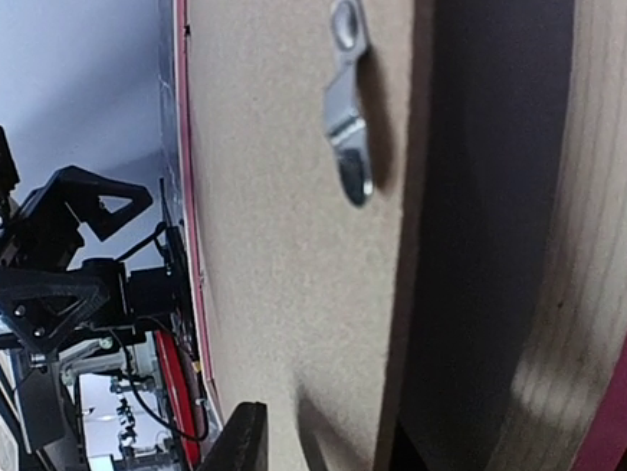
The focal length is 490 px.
Is 0.11 m more than the distance from the fingertips to the metal clip near (344,123)? Yes or no?
=> yes
